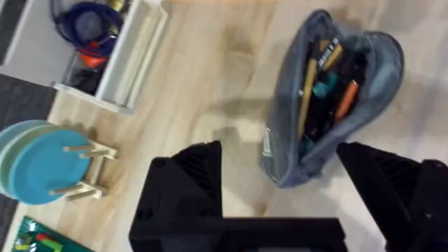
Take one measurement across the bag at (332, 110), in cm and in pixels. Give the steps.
True size ≈ 10.5 cm
Edge pixels: (276, 89), (366, 123)
Apparent size = √((366 − 276)² + (123 − 89)²) = 96 px
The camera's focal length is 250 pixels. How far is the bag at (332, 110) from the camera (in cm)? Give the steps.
Depth = focal length × true size ÷ apparent size = 250 × 10.5 ÷ 96 = 27.3 cm
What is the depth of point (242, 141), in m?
0.389
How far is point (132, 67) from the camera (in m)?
0.413
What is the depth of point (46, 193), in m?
0.369
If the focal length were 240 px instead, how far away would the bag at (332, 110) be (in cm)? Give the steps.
Depth = focal length × true size ÷ apparent size = 240 × 10.5 ÷ 96 = 26.2 cm
